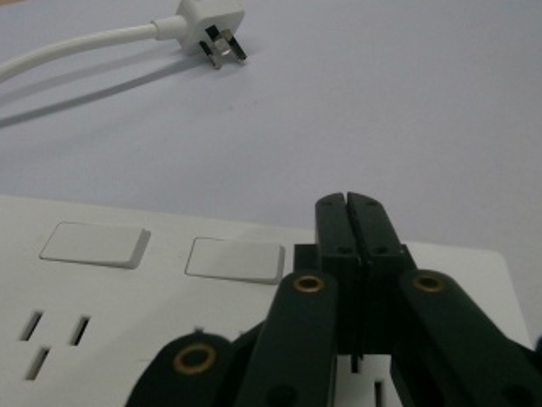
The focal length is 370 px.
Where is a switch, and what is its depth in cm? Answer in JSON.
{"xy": [95, 245], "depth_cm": 11.3}
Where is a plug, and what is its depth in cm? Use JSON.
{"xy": [212, 17], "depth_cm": 20.2}
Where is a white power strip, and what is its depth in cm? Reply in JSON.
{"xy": [83, 282], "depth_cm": 10.6}
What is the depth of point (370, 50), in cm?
25.7
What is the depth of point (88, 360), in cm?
9.4
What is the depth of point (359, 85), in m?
0.228
